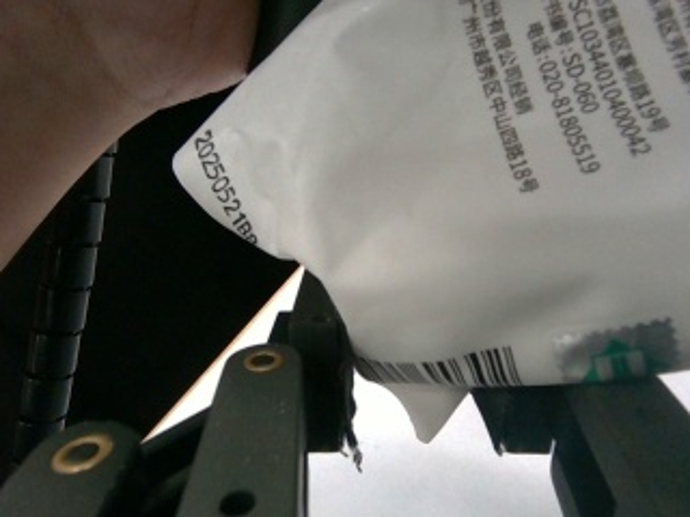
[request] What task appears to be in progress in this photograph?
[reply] A white printed package is being held at the gripper, apparently as part of grasping or handing it over.
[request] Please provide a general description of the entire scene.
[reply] A white, flexible package with printed Chinese text fills much of the upper right of the view. Dark mechanical gripper parts with brass-coloured fittings are visible below it, and part of a person's hand or arm appears at the upper left. The background is a mixture of very dark and bright areas.
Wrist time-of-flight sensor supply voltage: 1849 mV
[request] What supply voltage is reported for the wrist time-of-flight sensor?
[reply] The reported supply voltage is 1849 mV.
[request] Please tell me the depth of the pouch at (516,205) as seen from the camera.
[reply] Somewhere near 64 mm.
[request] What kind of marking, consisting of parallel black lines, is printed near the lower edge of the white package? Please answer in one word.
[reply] Barcode
